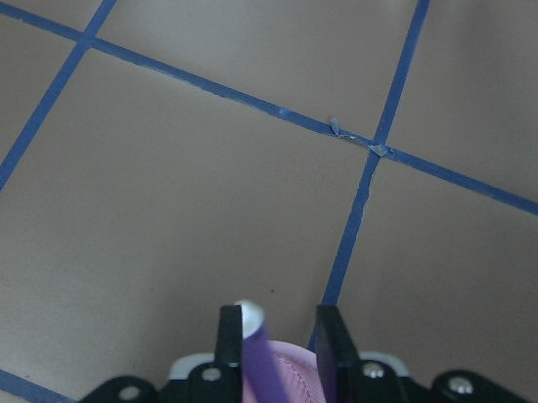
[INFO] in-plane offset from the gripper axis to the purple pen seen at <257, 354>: left: 1 cm, down: 4 cm
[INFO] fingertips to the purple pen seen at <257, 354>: 6 cm
